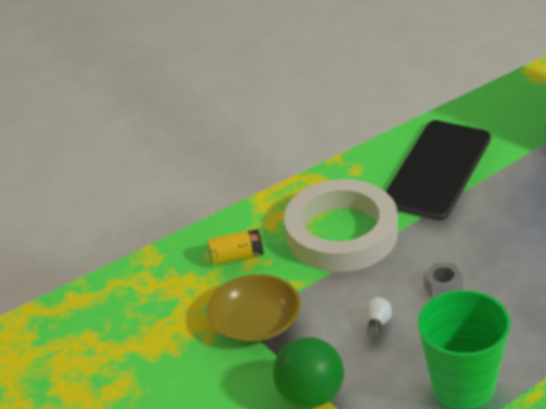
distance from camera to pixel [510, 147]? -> about 151 centimeters
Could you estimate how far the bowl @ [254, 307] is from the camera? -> about 136 centimeters
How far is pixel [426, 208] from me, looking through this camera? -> about 144 centimeters
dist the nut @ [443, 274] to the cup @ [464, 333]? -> about 11 centimeters
